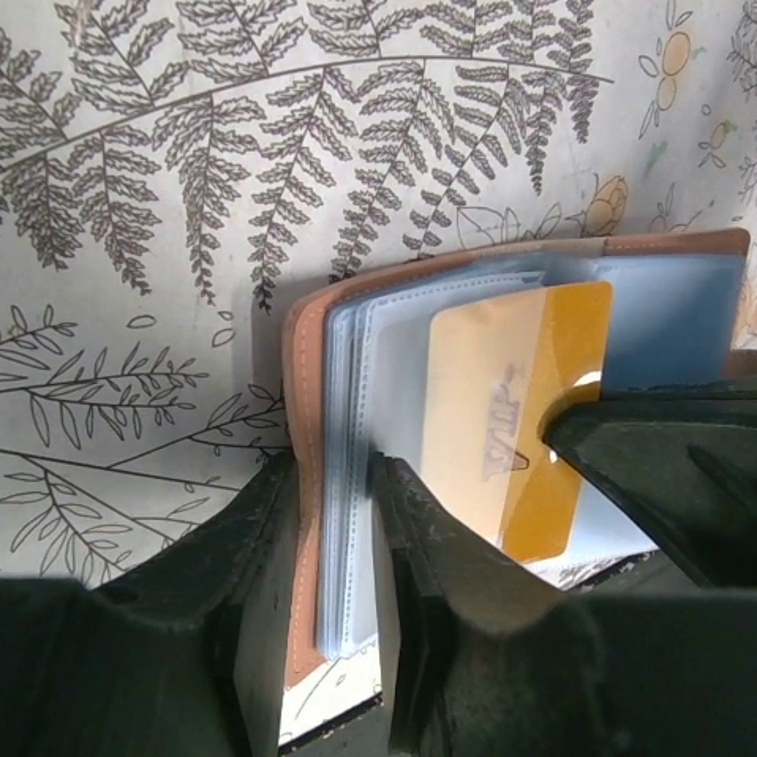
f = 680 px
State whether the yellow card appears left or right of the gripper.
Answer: right
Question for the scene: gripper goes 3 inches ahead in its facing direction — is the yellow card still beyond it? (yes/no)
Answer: no
